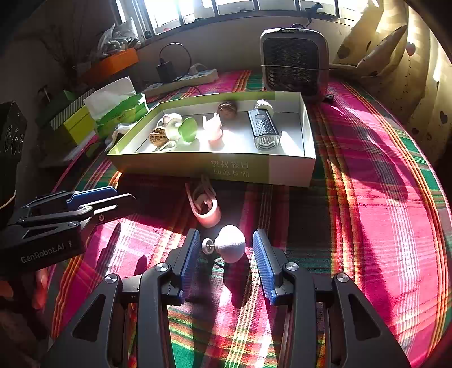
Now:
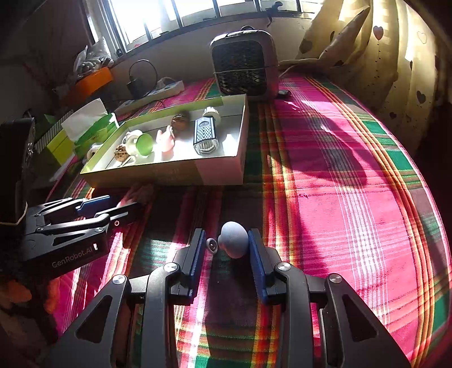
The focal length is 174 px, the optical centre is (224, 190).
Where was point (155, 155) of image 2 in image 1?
[200, 143]
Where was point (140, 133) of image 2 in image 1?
[181, 117]
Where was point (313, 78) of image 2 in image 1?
[350, 85]
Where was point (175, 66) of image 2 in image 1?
[208, 54]
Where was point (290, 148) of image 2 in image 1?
[346, 156]
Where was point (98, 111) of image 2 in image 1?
[126, 90]
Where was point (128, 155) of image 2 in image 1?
[168, 139]
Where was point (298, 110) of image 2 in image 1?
[344, 117]
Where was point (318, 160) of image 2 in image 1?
[371, 171]
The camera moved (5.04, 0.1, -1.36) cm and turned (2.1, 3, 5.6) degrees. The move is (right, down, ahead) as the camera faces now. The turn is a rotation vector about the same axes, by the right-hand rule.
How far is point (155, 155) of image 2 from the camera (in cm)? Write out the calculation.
Same point in image 1: (200, 143)
Lens distortion: too large to triangulate
Estimated depth ≈ 22.9 cm
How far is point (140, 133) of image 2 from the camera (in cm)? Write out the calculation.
Same point in image 1: (181, 117)
Lens distortion: too large to triangulate
Estimated depth ≈ 26.0 cm
